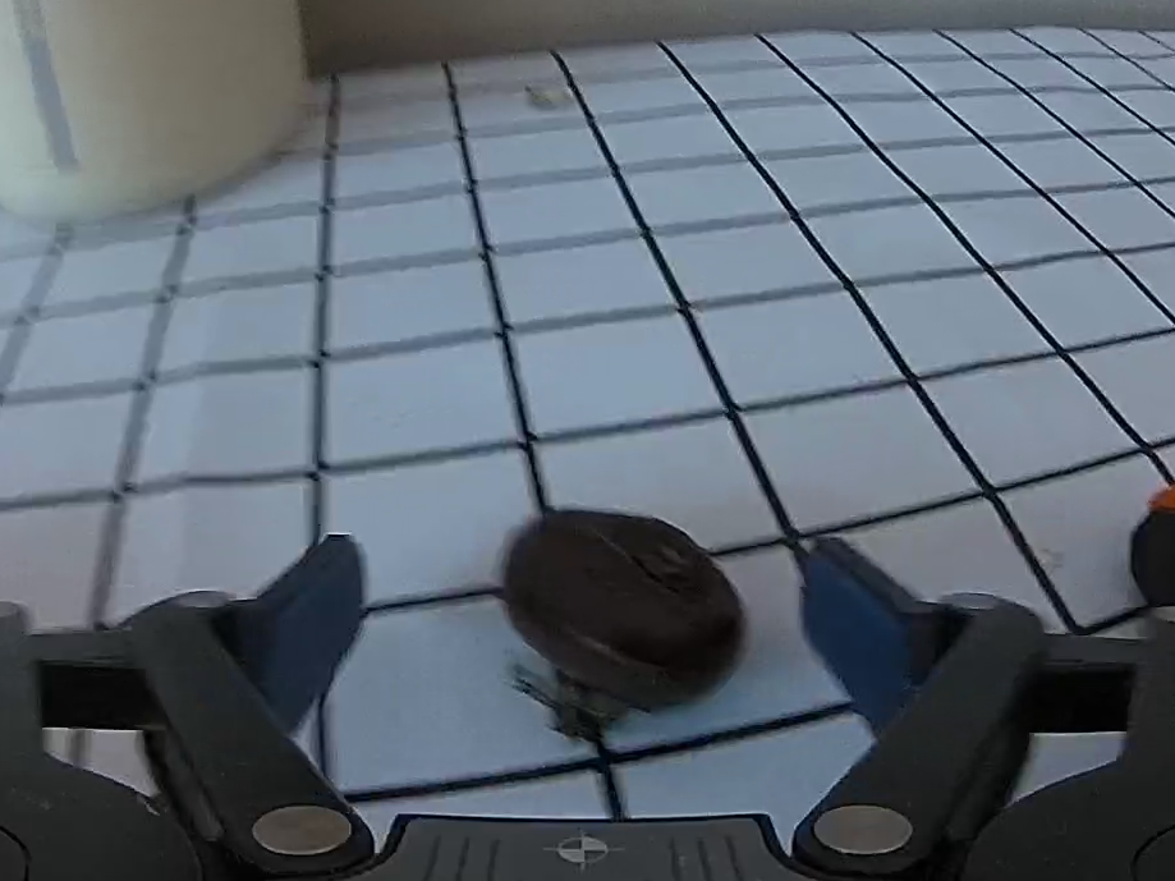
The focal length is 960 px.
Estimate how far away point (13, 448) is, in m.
0.21
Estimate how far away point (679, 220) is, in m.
0.28
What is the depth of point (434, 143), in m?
0.33
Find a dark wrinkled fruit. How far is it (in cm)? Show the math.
Pixel: (623, 604)
Edges: (505, 559), (740, 651)
Apparent span = √((740 - 505)² + (651 - 559)²) = 252 px
True span ≈ 3.9 cm
Distance = focal length · true span / apparent span = 960 · 3.9 / 252 = 14.9 cm
